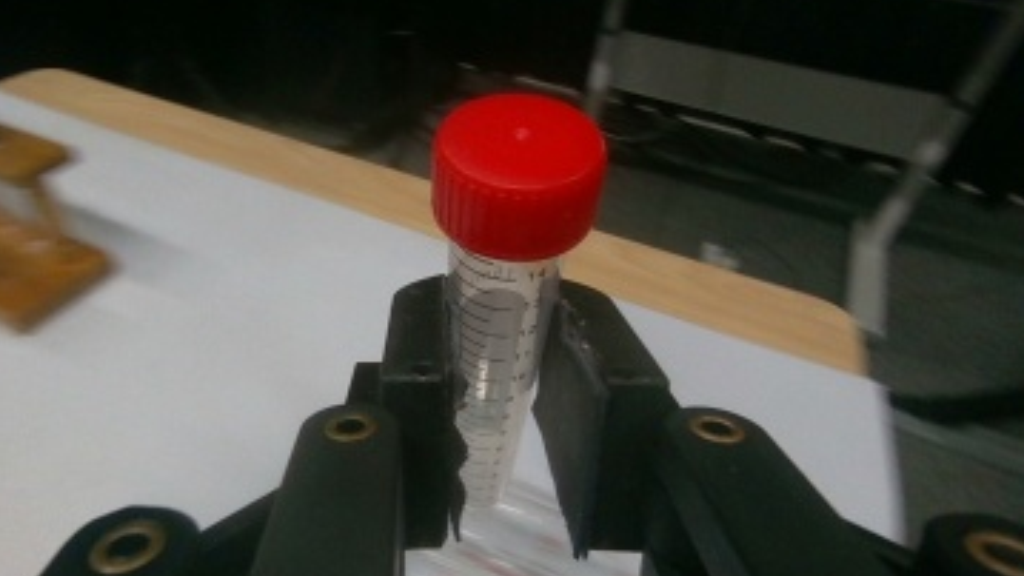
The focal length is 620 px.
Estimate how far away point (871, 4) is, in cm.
156.4
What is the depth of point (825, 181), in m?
1.796
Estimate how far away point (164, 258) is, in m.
0.398
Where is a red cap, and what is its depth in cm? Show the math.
Position in the image: (517, 152)
Endpoints: (434, 178), (600, 178)
Span in the image = 600 - 434 = 166 px
Real span: about 1.6 cm
Distance = focal length * real span / span in the image = 620 * 1.6 / 166 = 6.0 cm
